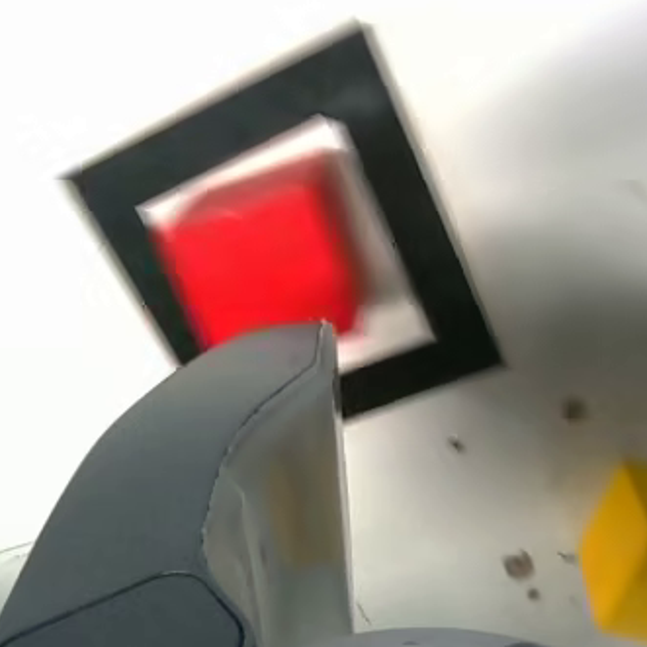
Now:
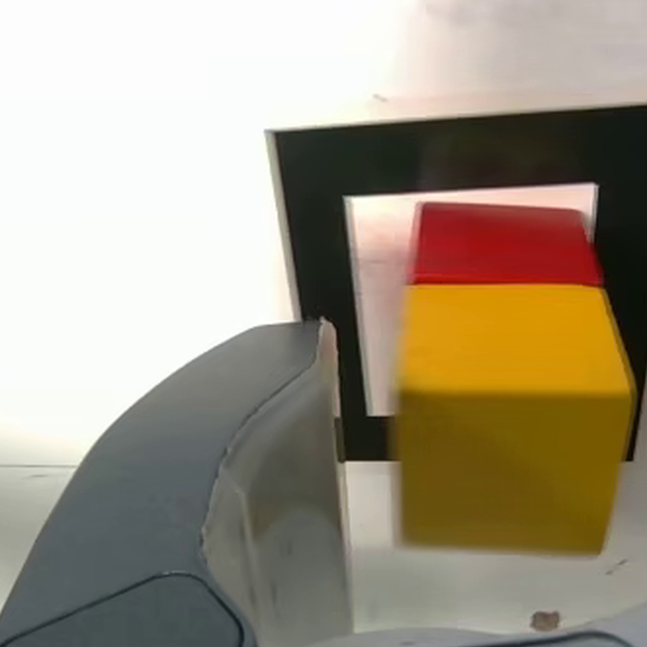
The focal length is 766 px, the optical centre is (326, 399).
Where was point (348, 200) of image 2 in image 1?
[142, 209]
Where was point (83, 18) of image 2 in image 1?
out of view
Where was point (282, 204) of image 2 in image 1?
[97, 234]
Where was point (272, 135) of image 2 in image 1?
[68, 181]
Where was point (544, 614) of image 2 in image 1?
[516, 559]
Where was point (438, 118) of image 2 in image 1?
[180, 114]
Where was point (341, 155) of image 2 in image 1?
[122, 175]
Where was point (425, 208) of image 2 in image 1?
[204, 193]
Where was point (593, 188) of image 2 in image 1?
[330, 123]
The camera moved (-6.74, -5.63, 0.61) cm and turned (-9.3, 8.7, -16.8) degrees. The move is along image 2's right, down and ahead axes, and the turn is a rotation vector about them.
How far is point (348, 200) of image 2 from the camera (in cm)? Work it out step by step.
Same point in image 1: (142, 209)
Lens distortion: small
Corrected for the turn = (142, 209) rotated by (9.3, -8.7, 16.8) degrees = (89, -10)
Parallax in x = 89 - 348 = -259 px
Pixels from centre = 89 - 326 = -237 px
Depth = (focal length × move right - pixels from centre × move ahead) / parallax = (766 × (-6.74) - (-237) × 0.61) / (-259) = (-5162.84 - (-144.57)) / (-259) = -5018.27 / (-259) = 19.4 cm
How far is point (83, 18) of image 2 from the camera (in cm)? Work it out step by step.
Same point in image 1: out of view, so can't triangulate
Estimated depth ≈ 17.9 cm
